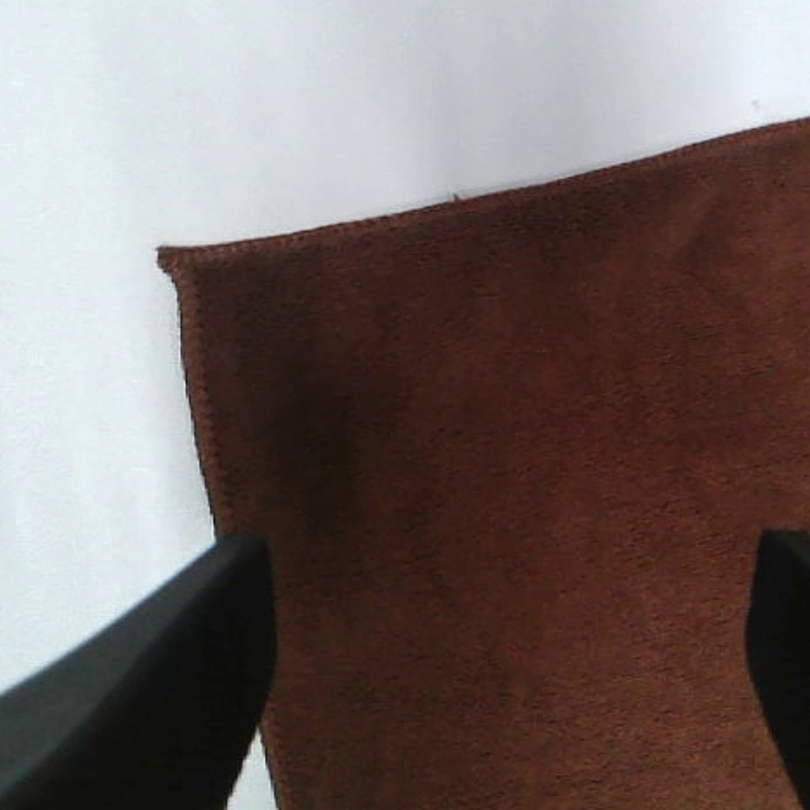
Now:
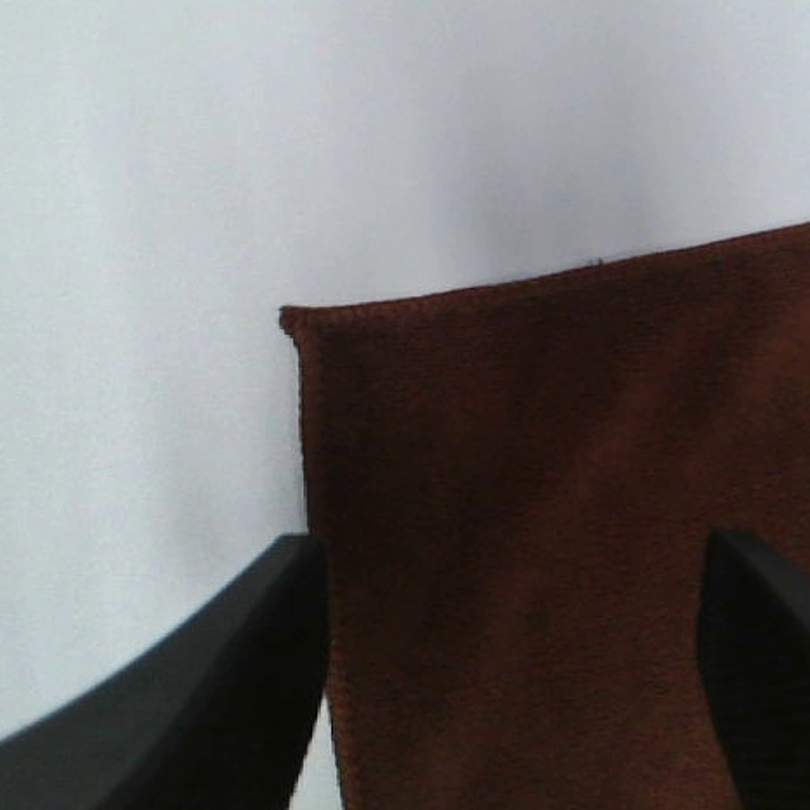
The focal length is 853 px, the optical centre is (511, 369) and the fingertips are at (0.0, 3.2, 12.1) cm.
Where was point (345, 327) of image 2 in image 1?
[219, 264]
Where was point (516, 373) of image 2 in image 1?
[381, 299]
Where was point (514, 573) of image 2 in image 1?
[393, 476]
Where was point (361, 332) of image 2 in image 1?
[235, 267]
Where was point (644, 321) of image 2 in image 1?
[495, 251]
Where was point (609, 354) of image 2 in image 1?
[465, 281]
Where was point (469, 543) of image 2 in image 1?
[348, 453]
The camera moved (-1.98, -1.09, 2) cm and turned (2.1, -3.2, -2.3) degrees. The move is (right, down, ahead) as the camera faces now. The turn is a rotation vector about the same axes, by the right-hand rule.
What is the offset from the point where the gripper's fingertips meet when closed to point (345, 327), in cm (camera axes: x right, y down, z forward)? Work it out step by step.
Match in image 1: (219, 264)
Lens distortion: small
Corrected for the turn = (219, 264) rotated by (-2.1, 3.2, 2.3) degrees = (276, 287)
Disparity in x = 276 - 345 = -69 px
Pixels from centre = 276 - 511 = -235 px
Depth = (focal length * move right - pixels from centre * move ahead) / disparity = (853 * (-1.98) - (-235) * 2) / (-69) = (-1688.94 - (-470)) / (-69) = -1218.94 / (-69) = 17.7 cm
Right of the camera = (x - centre x) * depth / focal length = (345 - 511) * 17.7 / 853 = -3.4 cm
Down from the camera = (y - centre y) * depth / focal length = (327 - 369) * 17.7 / 853 = -0.9 cm
Offset = (right, down, depth) - fingertips = (-3.4, -0.9, 17.7) - (0.0, 3.2, 12.1) = (-3.4, -4.1, 5.6) cm
Between the fingers? no
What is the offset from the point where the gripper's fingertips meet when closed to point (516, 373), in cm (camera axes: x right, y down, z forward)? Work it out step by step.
Match in image 1: (381, 299)
Lens distortion: small
Corrected for the turn = (381, 299) rotated by (-2.1, 3.2, 2.3) degrees = (432, 327)
Disparity in x = 432 - 516 = -84 px
Pixels from centre = 432 - 511 = -79 px
Depth = (focal length * move right - pixels from centre * move ahead) / disparity = (853 * (-1.98) - (-79) * 2) / (-84) = (-1688.94 - (-158)) / (-84) = -1530.94 / (-84) = 18.2 cm
Right of the camera = (x - centre x) * depth / focal length = (516 - 511) * 18.2 / 853 = 0.1 cm
Down from the camera = (y - centre y) * depth / focal length = (373 - 369) * 18.2 / 853 = 0.1 cm
Offset = (right, down, depth) - fingertips = (0.1, 0.1, 18.2) - (0.0, 3.2, 12.1) = (0.1, -3.1, 6.1) cm
Between the fingers? no
